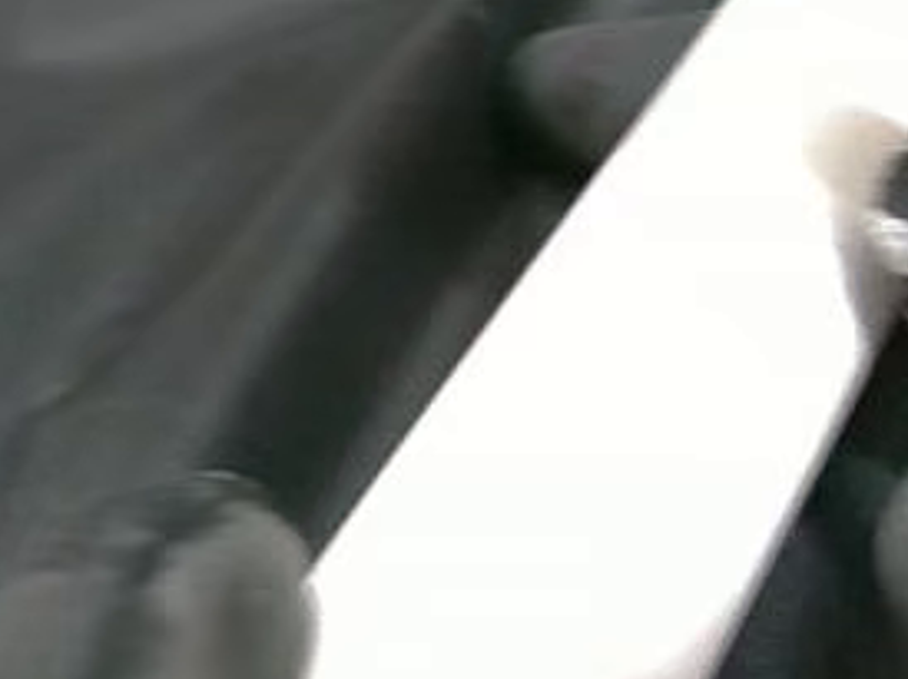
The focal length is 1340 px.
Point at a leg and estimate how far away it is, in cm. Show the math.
Pixel: (584, 528)
Opposite edges: (369, 490), (717, 668)
Size in pixels = √((717 − 369)² + (668 − 490)²) = 391 px
Physical size ≈ 3.6 cm
Depth = focal length × physical size ÷ size in pixels = 1340 × 3.6 ÷ 391 = 12.3 cm
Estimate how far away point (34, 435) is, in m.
0.173
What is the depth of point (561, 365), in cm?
12.8
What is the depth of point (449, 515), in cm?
12.0
